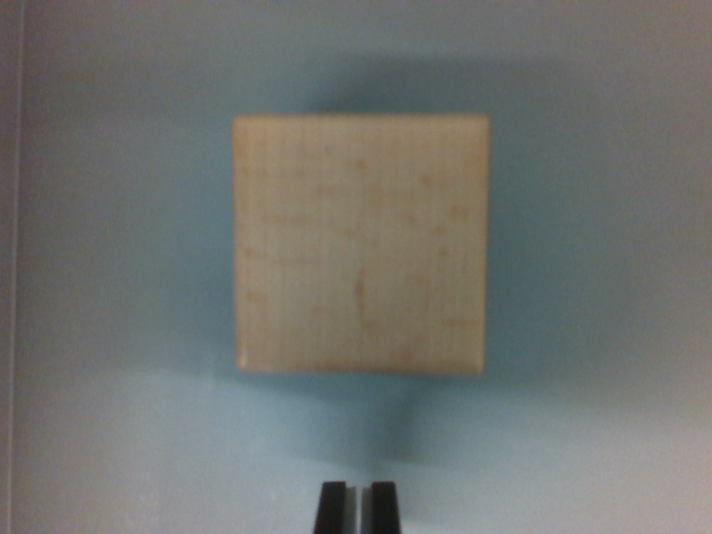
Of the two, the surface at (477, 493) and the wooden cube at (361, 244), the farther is the surface at (477, 493).
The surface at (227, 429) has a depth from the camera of 0.16 m.
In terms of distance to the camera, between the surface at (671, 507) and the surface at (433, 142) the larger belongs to the surface at (671, 507).
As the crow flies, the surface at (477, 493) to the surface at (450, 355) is 0.06 m.
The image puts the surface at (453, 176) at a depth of 0.11 m.
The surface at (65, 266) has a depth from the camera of 0.16 m.
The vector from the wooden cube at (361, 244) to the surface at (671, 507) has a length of 0.10 m.
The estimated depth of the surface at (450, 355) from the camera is 0.12 m.
